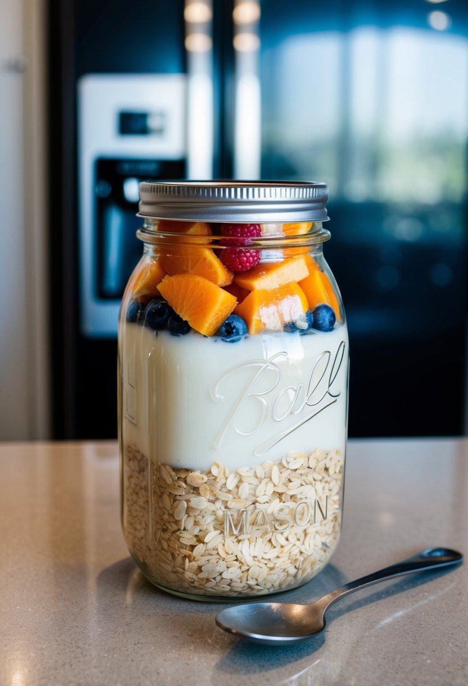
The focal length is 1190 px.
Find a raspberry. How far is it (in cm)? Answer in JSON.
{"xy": [239, 239], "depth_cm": 48.8}
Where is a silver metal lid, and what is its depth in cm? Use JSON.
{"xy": [235, 200], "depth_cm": 47.7}
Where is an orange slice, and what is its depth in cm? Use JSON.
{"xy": [197, 301], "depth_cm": 47.8}
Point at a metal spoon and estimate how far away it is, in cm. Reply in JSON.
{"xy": [313, 614], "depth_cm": 48.3}
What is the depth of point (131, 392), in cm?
51.6
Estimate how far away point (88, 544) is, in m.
0.57
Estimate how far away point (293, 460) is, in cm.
50.0
